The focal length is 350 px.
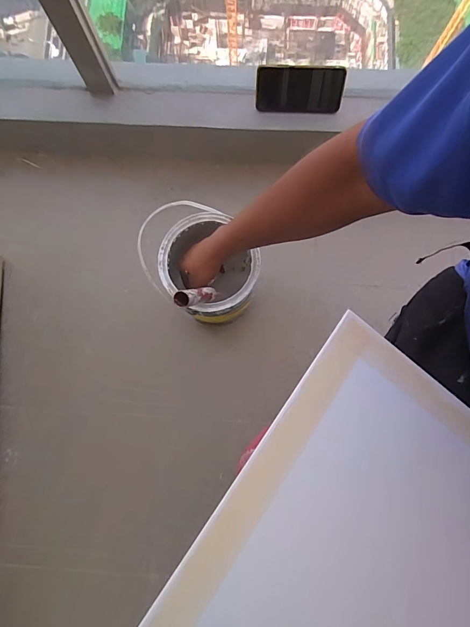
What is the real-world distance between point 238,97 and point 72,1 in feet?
1.028

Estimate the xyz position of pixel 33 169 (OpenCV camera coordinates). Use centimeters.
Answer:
(-46.1, -33.1, 80.5)

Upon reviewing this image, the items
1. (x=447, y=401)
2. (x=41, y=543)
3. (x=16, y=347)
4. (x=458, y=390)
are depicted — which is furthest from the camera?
(x=16, y=347)

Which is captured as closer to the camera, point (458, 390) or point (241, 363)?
point (458, 390)

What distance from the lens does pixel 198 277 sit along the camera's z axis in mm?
576

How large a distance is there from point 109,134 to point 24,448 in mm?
671

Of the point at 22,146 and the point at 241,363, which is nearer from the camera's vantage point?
the point at 241,363

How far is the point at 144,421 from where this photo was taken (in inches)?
28.38

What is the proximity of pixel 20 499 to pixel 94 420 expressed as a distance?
0.684 feet

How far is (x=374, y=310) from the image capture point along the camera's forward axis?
2.484ft

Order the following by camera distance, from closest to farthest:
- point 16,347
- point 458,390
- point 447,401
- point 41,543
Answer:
1. point 447,401
2. point 458,390
3. point 41,543
4. point 16,347

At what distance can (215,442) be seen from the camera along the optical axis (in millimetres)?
708

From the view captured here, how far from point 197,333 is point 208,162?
1.278 feet

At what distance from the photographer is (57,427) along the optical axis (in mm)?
720

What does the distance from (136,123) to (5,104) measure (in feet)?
0.872

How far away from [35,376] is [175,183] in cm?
51.8

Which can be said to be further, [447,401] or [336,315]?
[336,315]

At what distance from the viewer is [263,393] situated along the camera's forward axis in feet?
2.393

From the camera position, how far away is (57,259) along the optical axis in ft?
2.421

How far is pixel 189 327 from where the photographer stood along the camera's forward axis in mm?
748

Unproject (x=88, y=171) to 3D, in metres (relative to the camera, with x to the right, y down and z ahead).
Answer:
(-0.318, -0.310, 0.766)

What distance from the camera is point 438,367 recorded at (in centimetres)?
33.0

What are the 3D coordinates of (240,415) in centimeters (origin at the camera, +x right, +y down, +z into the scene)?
(1.1, 21.1, 72.4)
